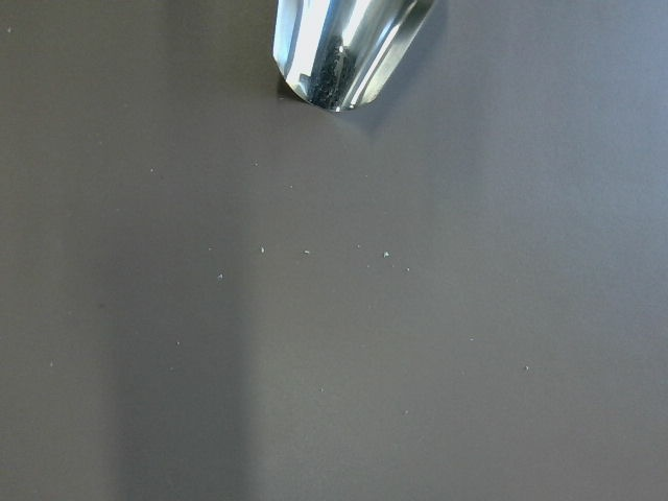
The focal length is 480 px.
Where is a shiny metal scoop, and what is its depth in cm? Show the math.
Position in the image: (339, 49)
Opposite edges: (273, 55), (403, 55)
Size in pixels = 403 − 273 = 130 px
Real size ≈ 7.8 cm
Distance from the camera = focal length × real size / size in pixels = 480 × 7.8 / 130 = 28.8 cm
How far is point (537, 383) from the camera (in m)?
0.33
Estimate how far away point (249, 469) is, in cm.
32.2
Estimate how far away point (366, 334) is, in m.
0.32
